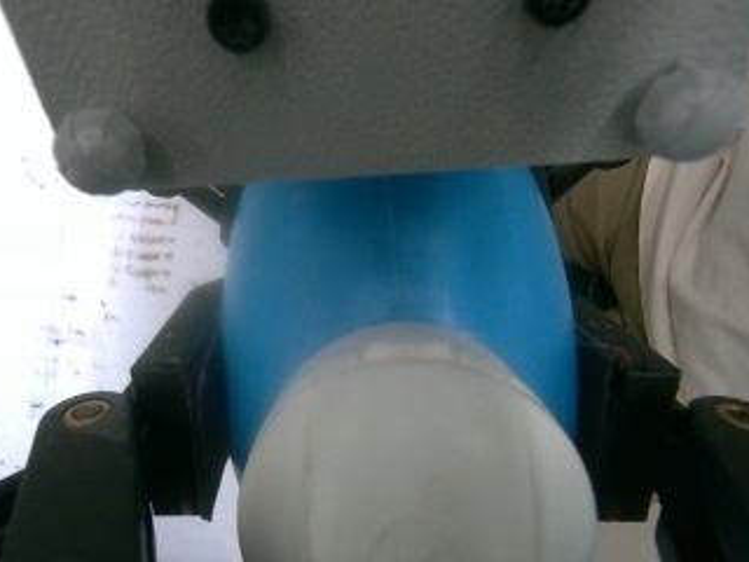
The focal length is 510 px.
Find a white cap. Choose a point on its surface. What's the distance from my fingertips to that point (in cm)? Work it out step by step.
Where the fingertips would meet: at (373, 315), depth ≈ 11.4 cm
White cap: at (415, 464), depth ≈ 5.3 cm
Forward = object depth - fingertip depth = 5.3 - 11.4 = -6.1 cm
Right of the fingertips ≈ -0.1 cm
Down from the fingertips ≈ 1.2 cm
Straight-line distance = sqrt(forward^2 + right^2 + down^2) = sqrt((-6.1)^2 + (-0.1)^2 + 1.2^2) = 6.2 cm
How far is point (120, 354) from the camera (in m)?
0.345
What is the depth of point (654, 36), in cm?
5.0
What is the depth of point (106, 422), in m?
0.067
